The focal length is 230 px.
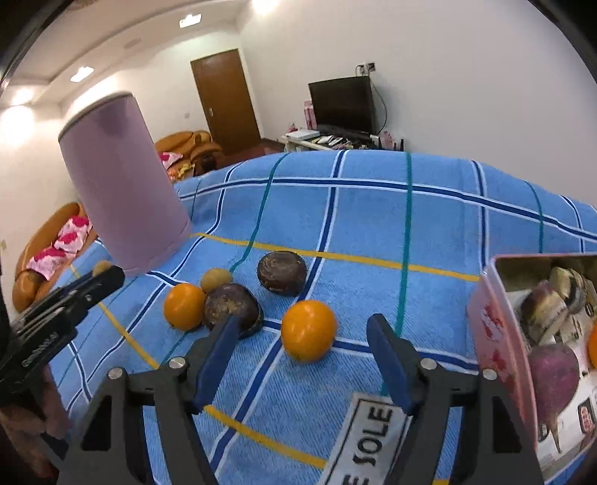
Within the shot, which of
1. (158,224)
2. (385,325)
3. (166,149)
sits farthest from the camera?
(166,149)

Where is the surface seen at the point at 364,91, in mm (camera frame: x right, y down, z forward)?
(429, -1128, 1216)

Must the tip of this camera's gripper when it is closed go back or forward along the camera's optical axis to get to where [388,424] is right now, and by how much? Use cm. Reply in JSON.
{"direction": "back", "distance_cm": 3.2}

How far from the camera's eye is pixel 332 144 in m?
1.60

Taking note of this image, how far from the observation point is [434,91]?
88.5 cm

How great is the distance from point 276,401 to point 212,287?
0.11 meters

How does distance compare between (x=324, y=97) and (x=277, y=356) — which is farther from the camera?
(x=324, y=97)

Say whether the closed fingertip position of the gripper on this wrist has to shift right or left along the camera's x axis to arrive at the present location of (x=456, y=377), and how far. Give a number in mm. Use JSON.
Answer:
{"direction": "right", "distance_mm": 57}

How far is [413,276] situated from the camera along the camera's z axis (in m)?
0.17

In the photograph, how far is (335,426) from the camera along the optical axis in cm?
10.4

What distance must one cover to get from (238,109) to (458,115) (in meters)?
3.86

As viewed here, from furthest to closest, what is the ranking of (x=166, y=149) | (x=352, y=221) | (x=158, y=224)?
(x=166, y=149) → (x=158, y=224) → (x=352, y=221)

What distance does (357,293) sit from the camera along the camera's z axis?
0.572 ft

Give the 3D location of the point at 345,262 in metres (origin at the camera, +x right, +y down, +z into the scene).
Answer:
(0.039, 0.005, 0.200)

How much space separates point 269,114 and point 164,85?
6.712 feet

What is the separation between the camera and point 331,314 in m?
0.14

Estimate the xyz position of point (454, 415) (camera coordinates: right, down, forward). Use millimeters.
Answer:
(91, 94, 88)

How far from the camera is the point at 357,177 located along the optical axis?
0.22m

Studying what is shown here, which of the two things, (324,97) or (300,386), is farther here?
(324,97)

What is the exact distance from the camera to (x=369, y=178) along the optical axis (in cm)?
21.8

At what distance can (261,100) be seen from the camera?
3.21m

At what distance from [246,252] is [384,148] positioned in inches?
54.11

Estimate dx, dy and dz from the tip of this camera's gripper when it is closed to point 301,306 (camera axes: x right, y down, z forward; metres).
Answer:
(-0.001, -0.006, 0.011)

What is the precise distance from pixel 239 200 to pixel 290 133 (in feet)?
7.17

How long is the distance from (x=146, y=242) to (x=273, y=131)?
3.77 meters

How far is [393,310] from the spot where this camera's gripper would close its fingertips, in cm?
7.1

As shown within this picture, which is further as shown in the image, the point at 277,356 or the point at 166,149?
the point at 166,149
